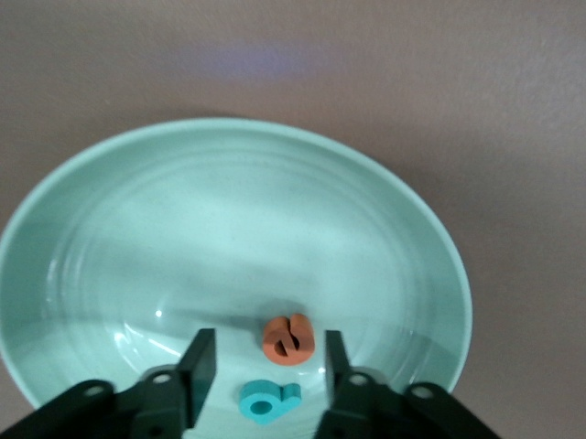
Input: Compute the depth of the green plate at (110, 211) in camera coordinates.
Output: Looks like 140 millimeters.
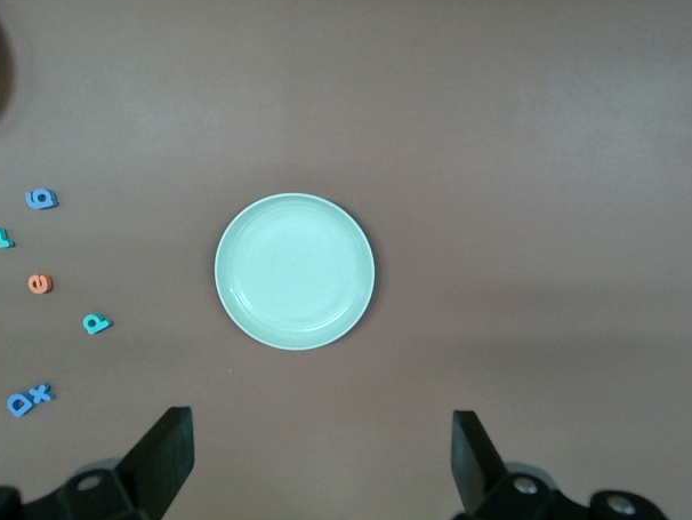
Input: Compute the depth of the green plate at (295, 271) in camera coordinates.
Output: Looks like 571 millimeters.
